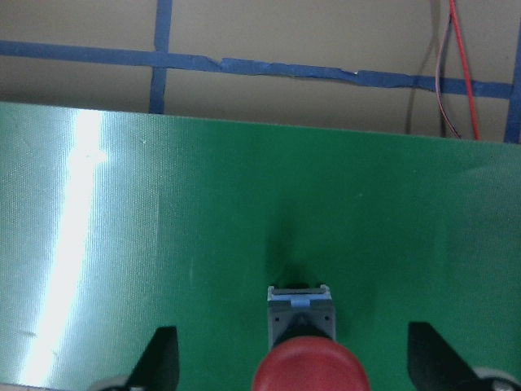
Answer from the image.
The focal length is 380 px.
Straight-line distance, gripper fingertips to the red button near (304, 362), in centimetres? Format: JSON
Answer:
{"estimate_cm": 1.3}
